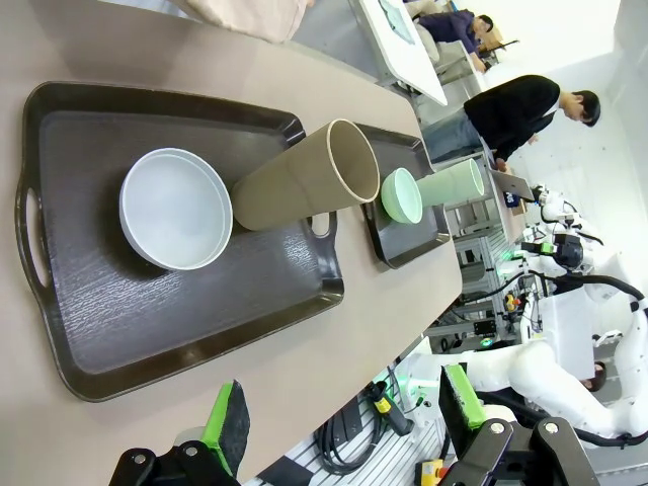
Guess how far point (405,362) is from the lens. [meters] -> roughly 0.988 meters
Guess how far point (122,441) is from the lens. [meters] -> roughly 0.277 meters
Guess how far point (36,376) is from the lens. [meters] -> roughly 0.224 meters
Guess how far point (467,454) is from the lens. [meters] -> roughly 0.079 meters
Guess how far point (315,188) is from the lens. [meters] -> roughly 0.353 meters
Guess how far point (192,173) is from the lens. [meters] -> roughly 0.370 meters
